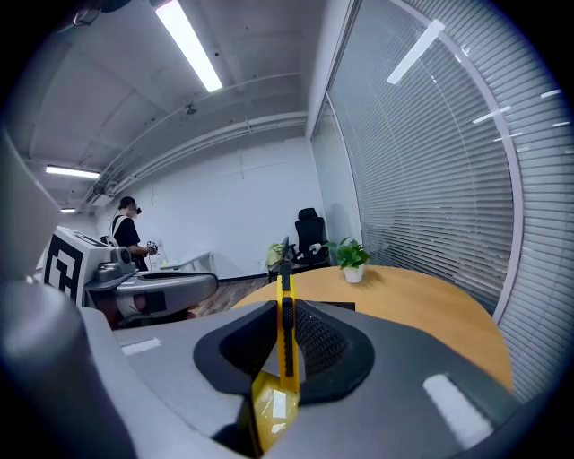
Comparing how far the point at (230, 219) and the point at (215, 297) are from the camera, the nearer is the point at (215, 297).
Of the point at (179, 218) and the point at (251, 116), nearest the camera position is the point at (251, 116).
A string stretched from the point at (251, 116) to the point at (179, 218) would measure 251 cm.
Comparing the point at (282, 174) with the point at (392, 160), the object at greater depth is the point at (282, 174).
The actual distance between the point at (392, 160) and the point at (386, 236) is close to 50 cm.
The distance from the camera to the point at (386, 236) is 82 cm.
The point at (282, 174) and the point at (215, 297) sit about 245 cm from each other.
